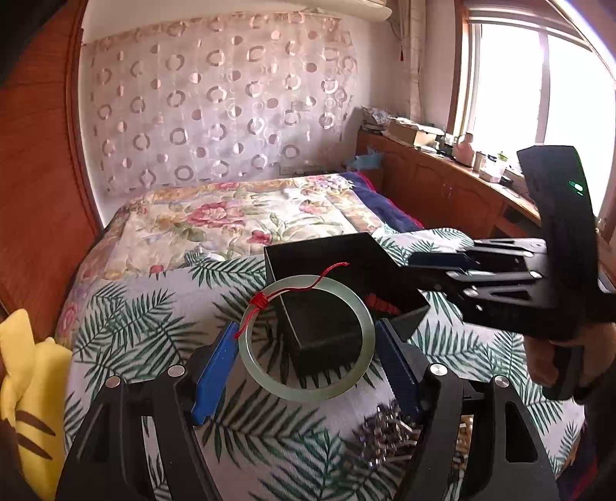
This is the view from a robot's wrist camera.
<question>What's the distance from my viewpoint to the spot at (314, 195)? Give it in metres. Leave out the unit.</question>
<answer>1.195</answer>
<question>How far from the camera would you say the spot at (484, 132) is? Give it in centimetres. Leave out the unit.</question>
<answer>128.0</answer>
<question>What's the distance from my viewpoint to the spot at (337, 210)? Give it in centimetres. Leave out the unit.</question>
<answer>106.5</answer>
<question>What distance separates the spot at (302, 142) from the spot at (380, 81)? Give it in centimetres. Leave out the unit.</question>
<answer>102.0</answer>
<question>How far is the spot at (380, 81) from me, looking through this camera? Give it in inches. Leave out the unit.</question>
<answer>66.0</answer>
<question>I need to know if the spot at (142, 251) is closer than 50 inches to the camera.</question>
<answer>Yes</answer>
